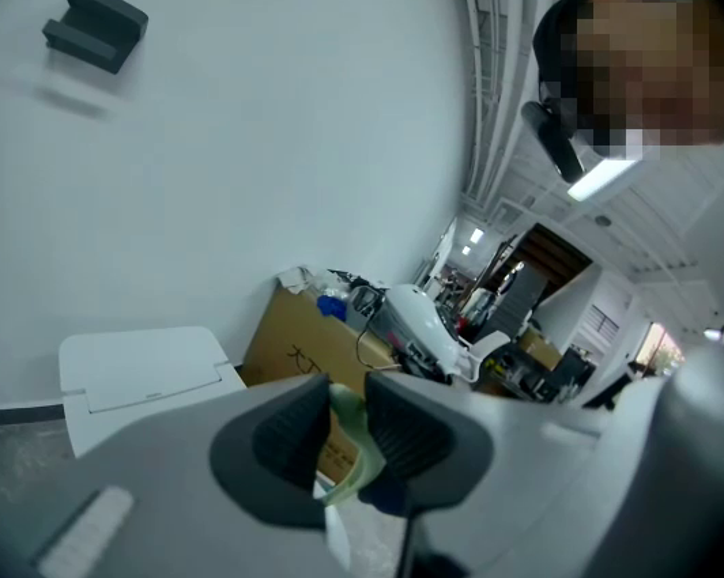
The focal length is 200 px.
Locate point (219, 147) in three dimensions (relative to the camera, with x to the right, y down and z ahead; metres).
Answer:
(-0.329, -0.330, 0.346)

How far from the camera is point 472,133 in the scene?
73.25 inches

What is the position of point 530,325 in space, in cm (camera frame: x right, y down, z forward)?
(269.6, 62.7, 282.1)

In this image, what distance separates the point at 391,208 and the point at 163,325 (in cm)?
131.8

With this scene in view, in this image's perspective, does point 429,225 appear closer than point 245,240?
No

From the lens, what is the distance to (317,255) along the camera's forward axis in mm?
930

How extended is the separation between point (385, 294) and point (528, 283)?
3048mm

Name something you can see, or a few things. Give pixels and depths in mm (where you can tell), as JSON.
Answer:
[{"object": "plain white wall", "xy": [242, 158], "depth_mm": 409}, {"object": "dark grey bracket", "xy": [93, 23]}]

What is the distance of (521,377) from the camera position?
2441 mm

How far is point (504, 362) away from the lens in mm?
2566

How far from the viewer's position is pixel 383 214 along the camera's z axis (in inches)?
48.52

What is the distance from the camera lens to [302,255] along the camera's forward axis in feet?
2.770

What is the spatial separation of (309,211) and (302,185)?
0.115m

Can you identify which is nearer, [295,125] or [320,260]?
[295,125]

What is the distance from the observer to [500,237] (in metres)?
3.937

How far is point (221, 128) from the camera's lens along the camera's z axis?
1.050 ft

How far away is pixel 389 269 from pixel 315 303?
1.397m

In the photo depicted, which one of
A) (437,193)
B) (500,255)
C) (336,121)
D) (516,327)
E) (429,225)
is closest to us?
(336,121)
